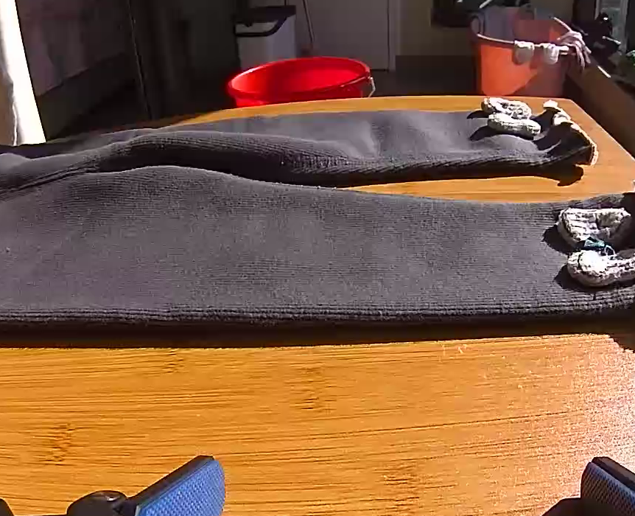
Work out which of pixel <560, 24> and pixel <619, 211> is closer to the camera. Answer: pixel <619, 211>
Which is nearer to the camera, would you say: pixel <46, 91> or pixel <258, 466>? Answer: pixel <258, 466>
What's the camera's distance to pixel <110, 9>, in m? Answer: 2.10 m
